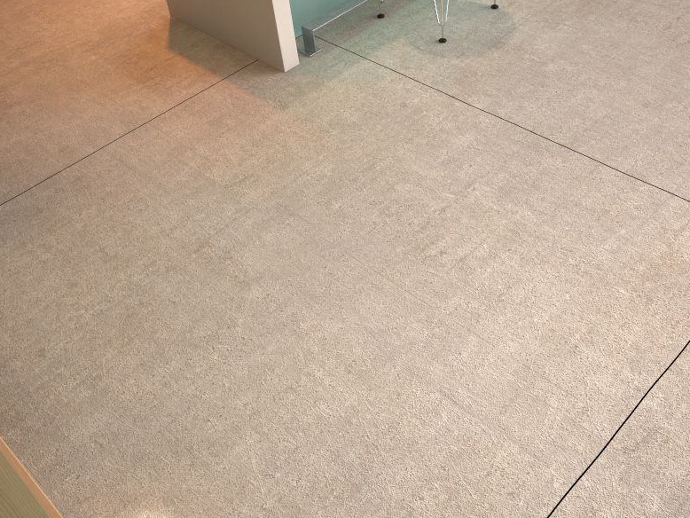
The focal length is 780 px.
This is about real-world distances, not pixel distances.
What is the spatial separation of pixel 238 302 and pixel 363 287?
36 centimetres

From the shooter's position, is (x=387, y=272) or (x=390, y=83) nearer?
(x=387, y=272)

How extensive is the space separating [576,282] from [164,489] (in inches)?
47.7

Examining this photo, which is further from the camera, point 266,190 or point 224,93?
point 224,93

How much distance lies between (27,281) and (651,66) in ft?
7.60

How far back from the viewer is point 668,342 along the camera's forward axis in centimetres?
202

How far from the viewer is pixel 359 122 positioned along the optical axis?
283cm

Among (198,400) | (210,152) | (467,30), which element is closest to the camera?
(198,400)

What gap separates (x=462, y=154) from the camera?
264 centimetres

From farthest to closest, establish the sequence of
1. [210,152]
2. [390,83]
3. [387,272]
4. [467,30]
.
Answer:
[467,30], [390,83], [210,152], [387,272]

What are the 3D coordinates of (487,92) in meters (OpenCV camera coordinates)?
(0.53, -0.62, 2.88)

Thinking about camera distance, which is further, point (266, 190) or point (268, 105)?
point (268, 105)

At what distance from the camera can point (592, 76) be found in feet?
9.47

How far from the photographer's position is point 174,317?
2.26m

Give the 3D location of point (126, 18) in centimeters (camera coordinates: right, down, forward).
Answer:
(-101, -111, 358)

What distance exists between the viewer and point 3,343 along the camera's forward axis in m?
2.26

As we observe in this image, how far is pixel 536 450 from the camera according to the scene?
1856 millimetres

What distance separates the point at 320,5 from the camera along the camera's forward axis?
130 inches

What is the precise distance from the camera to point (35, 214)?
265 centimetres

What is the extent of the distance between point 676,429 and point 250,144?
168 cm

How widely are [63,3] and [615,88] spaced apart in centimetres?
261

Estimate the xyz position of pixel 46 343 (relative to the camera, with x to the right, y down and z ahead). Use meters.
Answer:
(-0.84, 0.24, 2.24)

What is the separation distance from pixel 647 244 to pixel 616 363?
453 mm
